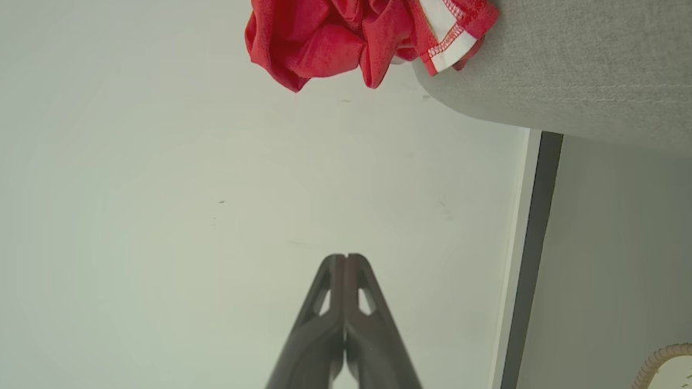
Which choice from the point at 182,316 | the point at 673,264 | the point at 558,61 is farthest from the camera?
the point at 182,316

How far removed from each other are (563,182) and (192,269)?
656 millimetres

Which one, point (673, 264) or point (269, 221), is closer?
point (673, 264)

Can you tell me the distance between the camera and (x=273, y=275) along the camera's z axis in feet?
2.229

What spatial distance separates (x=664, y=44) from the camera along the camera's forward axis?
0.146 meters

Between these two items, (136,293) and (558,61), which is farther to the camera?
(136,293)

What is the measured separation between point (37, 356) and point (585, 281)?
989 mm

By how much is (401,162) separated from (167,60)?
368mm

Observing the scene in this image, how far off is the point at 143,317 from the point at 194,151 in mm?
327

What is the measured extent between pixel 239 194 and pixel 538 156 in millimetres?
493

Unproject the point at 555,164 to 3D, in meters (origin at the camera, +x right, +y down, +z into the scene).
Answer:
(0.359, -0.051, 0.657)

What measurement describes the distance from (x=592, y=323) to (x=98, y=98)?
0.824m

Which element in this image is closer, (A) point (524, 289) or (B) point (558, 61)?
(B) point (558, 61)

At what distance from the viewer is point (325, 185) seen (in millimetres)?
638

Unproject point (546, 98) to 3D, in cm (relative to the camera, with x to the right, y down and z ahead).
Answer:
(12.3, -5.8, 23.9)

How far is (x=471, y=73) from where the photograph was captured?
30.9cm

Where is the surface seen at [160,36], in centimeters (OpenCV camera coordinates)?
(-24.8, -21.1, 56.1)

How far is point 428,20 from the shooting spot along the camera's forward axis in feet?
0.873

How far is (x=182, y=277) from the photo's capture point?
669 millimetres

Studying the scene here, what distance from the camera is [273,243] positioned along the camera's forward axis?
66.2cm

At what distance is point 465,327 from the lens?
742 mm

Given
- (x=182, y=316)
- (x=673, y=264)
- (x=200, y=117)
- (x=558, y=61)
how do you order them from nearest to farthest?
(x=558, y=61), (x=673, y=264), (x=200, y=117), (x=182, y=316)

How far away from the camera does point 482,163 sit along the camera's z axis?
645 mm
